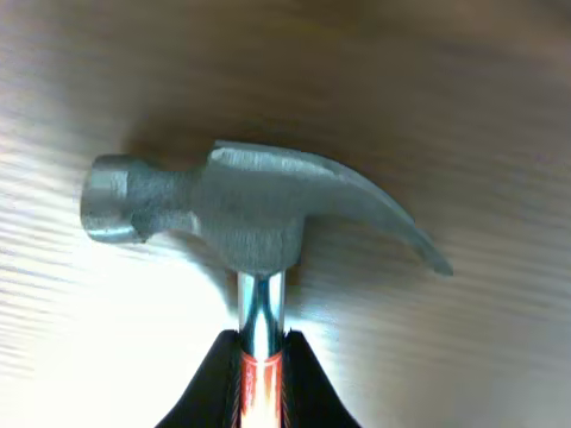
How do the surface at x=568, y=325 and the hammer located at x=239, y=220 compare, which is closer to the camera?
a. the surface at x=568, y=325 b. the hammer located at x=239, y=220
b.
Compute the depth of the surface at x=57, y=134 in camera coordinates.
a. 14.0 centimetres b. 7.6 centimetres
b.
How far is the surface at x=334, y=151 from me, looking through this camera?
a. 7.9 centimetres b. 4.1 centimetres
a.
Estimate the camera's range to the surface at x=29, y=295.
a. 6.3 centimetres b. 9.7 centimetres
b.
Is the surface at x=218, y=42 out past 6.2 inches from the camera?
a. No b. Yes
a.
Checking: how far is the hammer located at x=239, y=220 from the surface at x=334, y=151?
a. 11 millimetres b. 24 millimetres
b.
